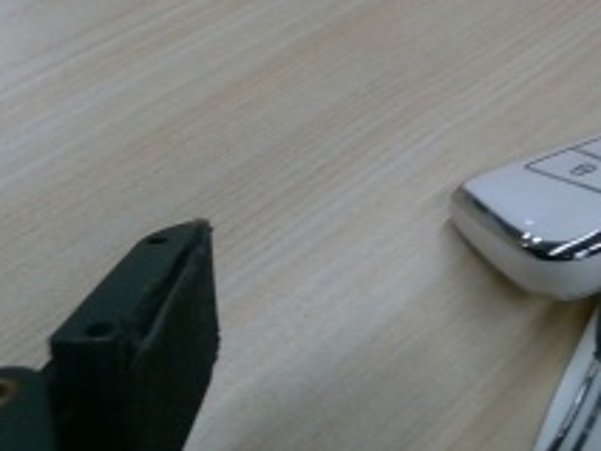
The small white tag at x=588, y=429 has a depth from the camera of 109 millimeters.
The range from the camera to pixel x=358, y=415 is 125 millimeters.
As for pixel x=503, y=146 and pixel x=318, y=415, the farther away is pixel x=503, y=146.
Pixel x=185, y=26 lies at roughly 183 millimeters from the camera.
